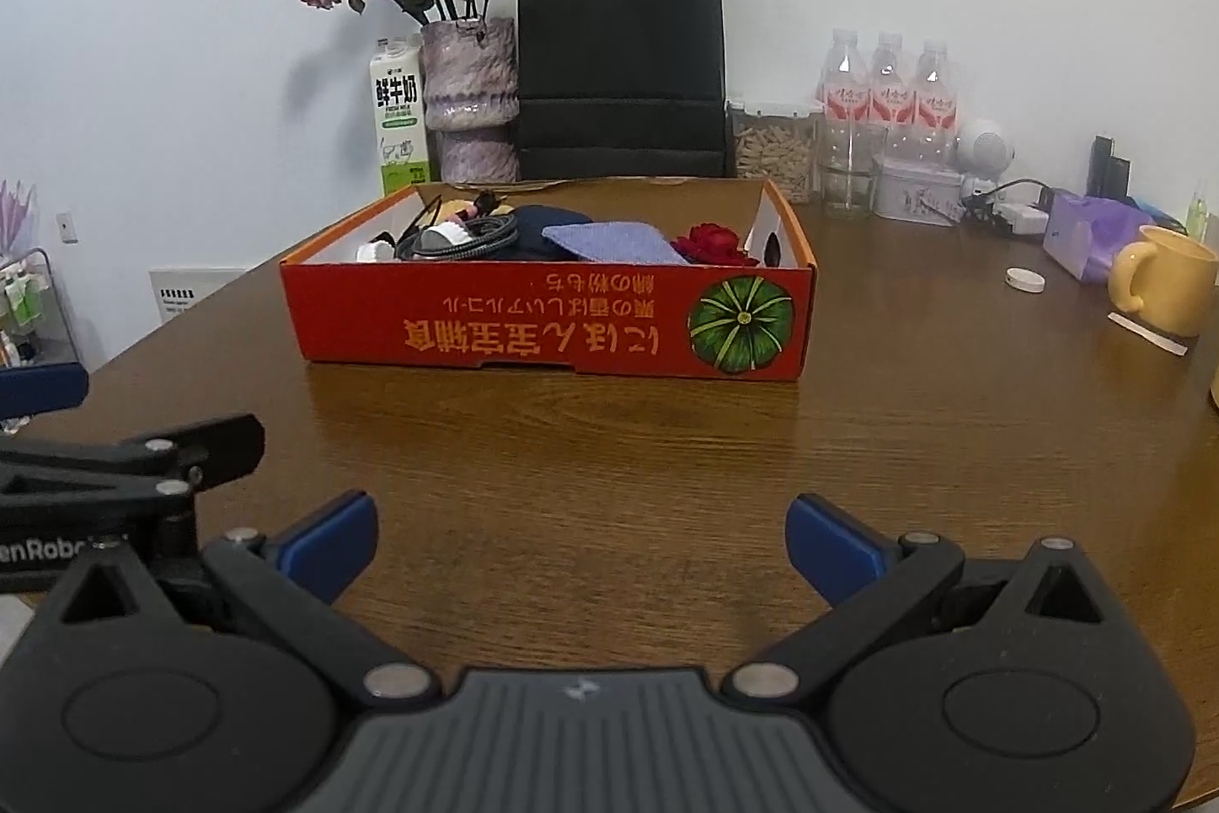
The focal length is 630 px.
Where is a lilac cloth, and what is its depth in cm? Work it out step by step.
Location: (627, 244)
Edge pixels: (545, 238), (670, 245)
Apparent size = √((670 − 545)² + (245 − 238)²) = 125 px
True size ≈ 8.7 cm
Distance from the camera = focal length × true size / apparent size = 630 × 8.7 / 125 = 43.8 cm
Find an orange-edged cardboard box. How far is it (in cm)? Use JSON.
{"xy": [585, 316], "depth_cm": 35.4}
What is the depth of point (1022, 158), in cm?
69.9
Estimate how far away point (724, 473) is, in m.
0.29
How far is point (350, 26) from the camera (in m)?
0.87
